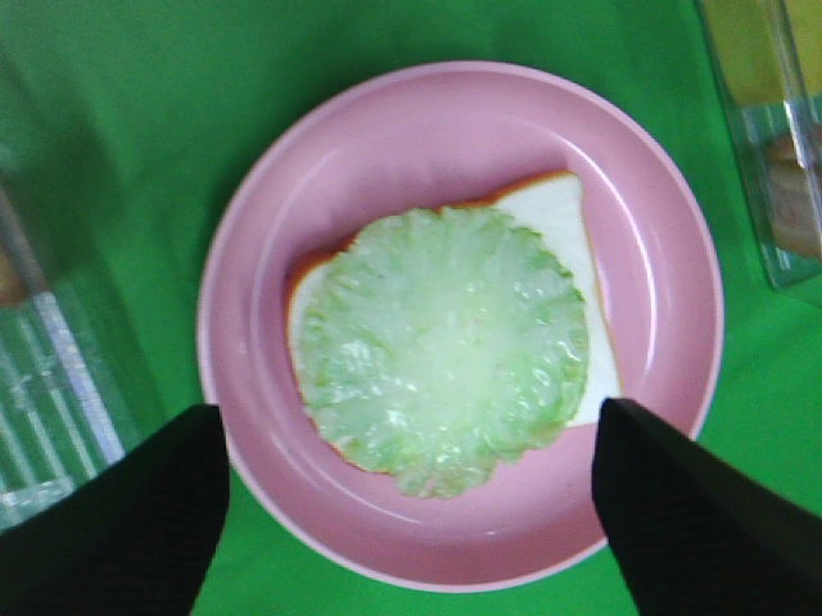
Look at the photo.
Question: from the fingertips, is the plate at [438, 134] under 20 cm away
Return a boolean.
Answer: True

